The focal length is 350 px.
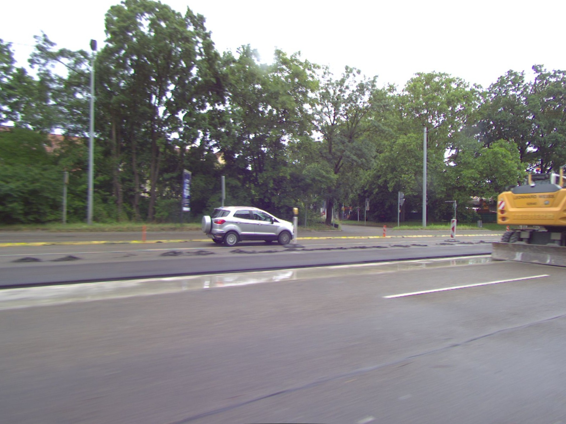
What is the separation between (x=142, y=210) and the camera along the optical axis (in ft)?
83.6

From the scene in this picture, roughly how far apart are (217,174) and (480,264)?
80.0ft

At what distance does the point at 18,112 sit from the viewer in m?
25.7

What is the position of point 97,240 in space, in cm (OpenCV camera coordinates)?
(-755, 111, 1428)

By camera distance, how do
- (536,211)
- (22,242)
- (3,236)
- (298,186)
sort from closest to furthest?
(536,211)
(22,242)
(3,236)
(298,186)

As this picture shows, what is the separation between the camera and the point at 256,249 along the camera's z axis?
12457 millimetres

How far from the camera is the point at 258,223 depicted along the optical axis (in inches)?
588

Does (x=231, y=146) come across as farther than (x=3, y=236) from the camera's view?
Yes

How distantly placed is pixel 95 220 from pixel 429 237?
67.0ft

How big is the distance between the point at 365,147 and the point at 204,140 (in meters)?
13.9

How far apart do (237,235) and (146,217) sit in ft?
40.4

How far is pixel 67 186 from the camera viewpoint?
22647 millimetres

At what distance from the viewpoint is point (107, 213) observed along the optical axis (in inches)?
899

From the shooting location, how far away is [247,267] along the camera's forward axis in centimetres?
924

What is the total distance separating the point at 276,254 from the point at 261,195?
16168 millimetres

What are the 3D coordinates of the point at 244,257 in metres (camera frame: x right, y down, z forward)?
(-1.20, 1.35, 10.80)

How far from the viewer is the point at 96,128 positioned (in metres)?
26.4

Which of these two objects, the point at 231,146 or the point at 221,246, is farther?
the point at 231,146

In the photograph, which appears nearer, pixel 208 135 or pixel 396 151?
pixel 208 135

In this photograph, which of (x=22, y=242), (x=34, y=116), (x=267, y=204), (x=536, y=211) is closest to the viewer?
(x=536, y=211)

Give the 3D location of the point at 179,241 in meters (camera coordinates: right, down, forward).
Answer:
(-4.34, 1.20, 14.75)

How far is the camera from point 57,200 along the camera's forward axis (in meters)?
21.0

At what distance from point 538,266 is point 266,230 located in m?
9.71
